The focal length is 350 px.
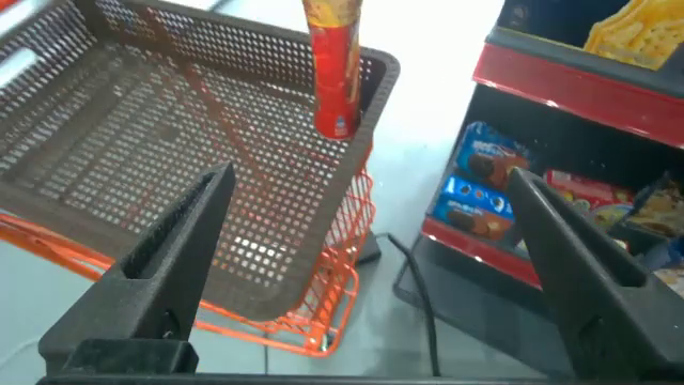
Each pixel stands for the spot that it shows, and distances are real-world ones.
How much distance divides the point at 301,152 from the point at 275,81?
137mm

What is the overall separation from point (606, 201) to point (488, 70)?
0.42 metres

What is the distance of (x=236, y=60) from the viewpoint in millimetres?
521

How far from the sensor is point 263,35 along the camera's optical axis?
47.9 cm

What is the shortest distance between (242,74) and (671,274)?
70.7 centimetres

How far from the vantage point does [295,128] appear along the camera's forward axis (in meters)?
0.48

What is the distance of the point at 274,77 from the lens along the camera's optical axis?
20.35 inches

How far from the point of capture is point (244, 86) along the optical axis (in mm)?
528

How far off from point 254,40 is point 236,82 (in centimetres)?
7.3

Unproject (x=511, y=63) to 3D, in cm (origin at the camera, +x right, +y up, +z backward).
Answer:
(17.8, 14.0, -36.4)

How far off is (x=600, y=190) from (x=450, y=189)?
10.52 inches

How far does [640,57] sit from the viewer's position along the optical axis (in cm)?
33.5

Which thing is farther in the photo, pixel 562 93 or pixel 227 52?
pixel 227 52

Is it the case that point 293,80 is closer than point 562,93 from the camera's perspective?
No

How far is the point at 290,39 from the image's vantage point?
469 mm

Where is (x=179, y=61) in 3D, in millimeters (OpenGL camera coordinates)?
(-260, 218, -557)

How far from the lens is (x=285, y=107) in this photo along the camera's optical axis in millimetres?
502

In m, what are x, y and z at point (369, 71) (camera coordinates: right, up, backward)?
(0.036, 0.164, -0.455)

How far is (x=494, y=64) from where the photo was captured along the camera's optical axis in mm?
370

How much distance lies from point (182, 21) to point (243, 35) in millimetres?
102
